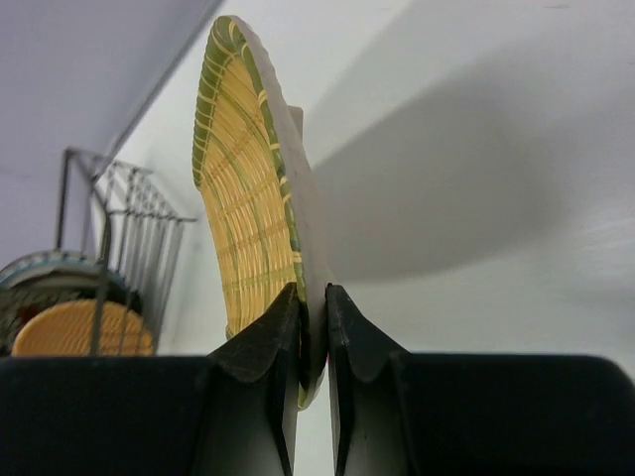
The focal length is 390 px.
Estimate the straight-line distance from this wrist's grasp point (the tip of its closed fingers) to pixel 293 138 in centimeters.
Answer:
5.8

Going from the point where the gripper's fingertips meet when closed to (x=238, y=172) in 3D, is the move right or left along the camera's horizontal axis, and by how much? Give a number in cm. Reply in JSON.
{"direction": "left", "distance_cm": 4.5}

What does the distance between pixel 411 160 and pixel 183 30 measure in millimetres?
441

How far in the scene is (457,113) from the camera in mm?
243

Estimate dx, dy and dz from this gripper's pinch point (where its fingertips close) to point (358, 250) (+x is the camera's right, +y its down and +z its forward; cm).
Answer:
(3.4, -1.0, 15.4)

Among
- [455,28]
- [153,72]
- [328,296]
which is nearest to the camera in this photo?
[328,296]

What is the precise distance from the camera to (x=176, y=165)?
55.5cm

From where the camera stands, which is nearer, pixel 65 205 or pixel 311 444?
pixel 311 444

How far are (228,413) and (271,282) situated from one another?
6.80 inches

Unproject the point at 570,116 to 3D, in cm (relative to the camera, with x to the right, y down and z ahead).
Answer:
(13.1, -6.1, 19.8)

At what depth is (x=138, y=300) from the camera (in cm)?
61.0

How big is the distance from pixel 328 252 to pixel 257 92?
208 millimetres

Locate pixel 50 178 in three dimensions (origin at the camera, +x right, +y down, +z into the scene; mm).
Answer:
(-608, -132, 891)

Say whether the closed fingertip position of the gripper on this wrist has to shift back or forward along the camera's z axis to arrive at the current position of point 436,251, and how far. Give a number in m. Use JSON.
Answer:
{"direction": "forward", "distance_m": 0.105}

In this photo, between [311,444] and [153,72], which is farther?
[153,72]

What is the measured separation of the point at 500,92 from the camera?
22.3 cm

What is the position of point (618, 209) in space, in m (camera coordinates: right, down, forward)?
(0.145, -0.013, 0.183)

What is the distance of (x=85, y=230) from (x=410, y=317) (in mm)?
866

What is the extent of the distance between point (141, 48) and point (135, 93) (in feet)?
0.388

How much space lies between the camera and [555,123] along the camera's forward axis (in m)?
0.203

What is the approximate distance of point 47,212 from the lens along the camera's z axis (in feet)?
2.849

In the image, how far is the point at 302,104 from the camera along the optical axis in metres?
0.352

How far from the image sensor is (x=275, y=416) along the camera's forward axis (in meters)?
0.066

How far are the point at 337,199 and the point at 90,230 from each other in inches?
31.54

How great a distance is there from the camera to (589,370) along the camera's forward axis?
3.2 cm

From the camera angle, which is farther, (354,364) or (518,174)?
(518,174)

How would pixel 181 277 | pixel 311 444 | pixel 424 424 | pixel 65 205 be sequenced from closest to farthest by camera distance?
pixel 424 424 < pixel 311 444 < pixel 181 277 < pixel 65 205
